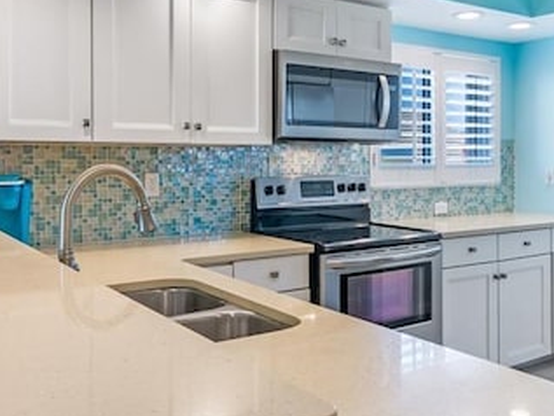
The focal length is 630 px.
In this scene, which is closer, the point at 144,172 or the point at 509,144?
the point at 144,172

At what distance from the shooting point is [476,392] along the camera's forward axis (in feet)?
3.46

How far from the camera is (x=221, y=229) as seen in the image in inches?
130

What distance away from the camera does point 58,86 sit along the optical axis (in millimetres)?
2576

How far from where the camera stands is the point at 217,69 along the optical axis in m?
2.91

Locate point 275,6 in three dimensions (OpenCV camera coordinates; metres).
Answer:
(0.00, -1.00, 3.04)

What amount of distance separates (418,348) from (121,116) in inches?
72.1

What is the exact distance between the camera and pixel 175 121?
2.83m

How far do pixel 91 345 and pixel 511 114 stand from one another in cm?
433

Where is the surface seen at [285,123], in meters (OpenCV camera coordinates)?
(0.05, -0.42, 3.03)

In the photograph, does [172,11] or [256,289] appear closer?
[256,289]

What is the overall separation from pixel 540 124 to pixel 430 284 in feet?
6.12

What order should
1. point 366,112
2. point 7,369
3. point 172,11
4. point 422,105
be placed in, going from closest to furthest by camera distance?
point 7,369 → point 172,11 → point 366,112 → point 422,105

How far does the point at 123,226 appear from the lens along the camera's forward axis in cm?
304

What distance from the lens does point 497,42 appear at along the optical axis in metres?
4.38

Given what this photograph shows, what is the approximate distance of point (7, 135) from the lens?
8.19 ft

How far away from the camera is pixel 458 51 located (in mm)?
4162

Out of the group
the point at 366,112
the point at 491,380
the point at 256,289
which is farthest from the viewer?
the point at 366,112

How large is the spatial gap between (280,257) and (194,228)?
62 cm

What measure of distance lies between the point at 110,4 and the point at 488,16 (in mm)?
2220

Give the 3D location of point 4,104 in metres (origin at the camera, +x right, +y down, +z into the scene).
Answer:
(-1.04, -0.40, 2.49)

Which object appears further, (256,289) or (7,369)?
(256,289)

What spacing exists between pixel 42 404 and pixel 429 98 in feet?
12.5
